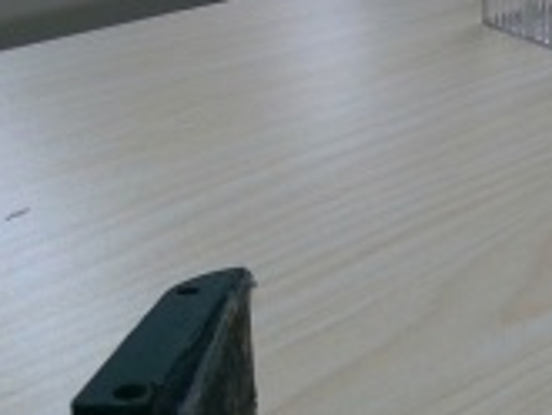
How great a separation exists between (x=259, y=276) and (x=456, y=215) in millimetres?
68

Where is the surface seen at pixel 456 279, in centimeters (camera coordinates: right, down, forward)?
(5.3, 2.1, 20.6)

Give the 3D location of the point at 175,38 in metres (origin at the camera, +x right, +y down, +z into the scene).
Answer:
(-0.053, -0.094, 0.430)

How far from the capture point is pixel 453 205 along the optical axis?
0.790 ft

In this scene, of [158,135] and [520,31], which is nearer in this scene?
[158,135]

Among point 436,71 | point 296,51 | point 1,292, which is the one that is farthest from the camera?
point 296,51

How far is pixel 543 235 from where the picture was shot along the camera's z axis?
0.717 feet

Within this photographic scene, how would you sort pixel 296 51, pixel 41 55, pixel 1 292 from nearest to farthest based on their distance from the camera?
pixel 1 292 → pixel 296 51 → pixel 41 55

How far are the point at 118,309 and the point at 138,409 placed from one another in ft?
0.502

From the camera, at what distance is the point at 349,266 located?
21.9cm

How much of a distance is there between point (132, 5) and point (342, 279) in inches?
53.80

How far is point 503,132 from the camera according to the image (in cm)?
28.3

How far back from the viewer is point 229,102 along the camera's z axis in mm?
339

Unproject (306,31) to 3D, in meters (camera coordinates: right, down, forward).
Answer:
(0.019, -0.097, 0.416)

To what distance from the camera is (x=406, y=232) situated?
230 mm

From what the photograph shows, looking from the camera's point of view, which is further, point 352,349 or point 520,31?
point 520,31

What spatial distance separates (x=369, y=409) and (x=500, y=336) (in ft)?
0.136

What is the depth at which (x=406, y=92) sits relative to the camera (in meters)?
0.327

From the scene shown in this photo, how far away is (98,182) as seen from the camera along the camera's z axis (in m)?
0.287

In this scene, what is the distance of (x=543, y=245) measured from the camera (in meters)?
0.214

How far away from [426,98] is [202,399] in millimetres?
263

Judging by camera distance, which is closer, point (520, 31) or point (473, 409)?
point (473, 409)

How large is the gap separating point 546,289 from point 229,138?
154 millimetres
